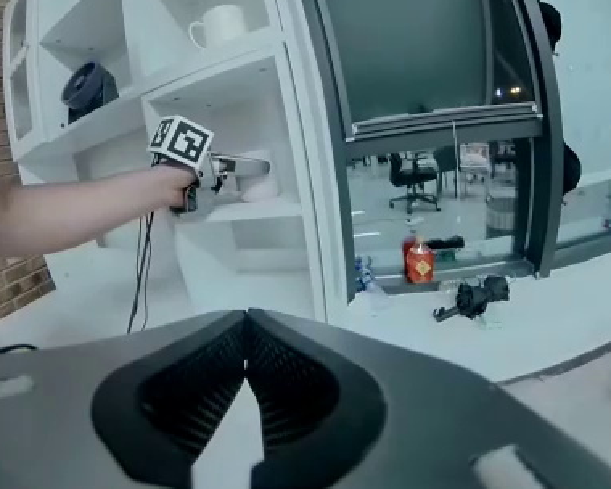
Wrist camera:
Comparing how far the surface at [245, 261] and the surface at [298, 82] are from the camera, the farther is the surface at [245, 261].
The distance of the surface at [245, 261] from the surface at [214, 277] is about 132 mm.
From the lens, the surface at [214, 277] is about 587 mm away.
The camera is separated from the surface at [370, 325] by 987 mm.
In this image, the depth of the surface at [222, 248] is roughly 624 mm.
